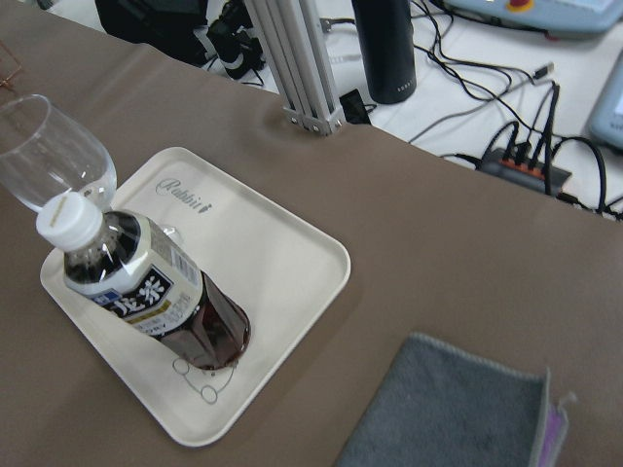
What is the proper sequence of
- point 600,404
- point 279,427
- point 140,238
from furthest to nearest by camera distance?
point 279,427
point 600,404
point 140,238

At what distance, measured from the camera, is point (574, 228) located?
1.170 ft

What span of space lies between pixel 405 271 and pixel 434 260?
0.087 feet

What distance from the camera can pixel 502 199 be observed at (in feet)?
1.263

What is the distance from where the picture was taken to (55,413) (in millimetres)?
443

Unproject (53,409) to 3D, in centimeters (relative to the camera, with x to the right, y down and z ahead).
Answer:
(-25.8, 17.6, 44.7)

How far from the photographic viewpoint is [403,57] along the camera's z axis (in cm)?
58.7

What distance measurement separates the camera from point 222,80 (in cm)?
55.9

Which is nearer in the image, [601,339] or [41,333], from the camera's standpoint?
[601,339]

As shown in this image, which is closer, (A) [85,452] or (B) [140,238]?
(B) [140,238]

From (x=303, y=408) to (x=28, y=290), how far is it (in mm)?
364

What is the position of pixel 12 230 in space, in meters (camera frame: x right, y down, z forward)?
(-0.383, -0.003, 0.572)

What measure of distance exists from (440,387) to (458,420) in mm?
25

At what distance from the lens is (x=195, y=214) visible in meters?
0.483

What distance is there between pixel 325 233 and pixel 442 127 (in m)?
0.279

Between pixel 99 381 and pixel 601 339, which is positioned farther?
pixel 99 381

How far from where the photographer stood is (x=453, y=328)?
355 millimetres

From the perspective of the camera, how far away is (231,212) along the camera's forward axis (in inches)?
18.44

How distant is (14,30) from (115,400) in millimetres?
708

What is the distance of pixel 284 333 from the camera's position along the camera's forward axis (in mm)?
397

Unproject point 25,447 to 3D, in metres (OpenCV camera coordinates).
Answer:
(-0.282, 0.212, 0.440)

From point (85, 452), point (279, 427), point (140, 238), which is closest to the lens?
point (140, 238)

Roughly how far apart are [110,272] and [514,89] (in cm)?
56.4
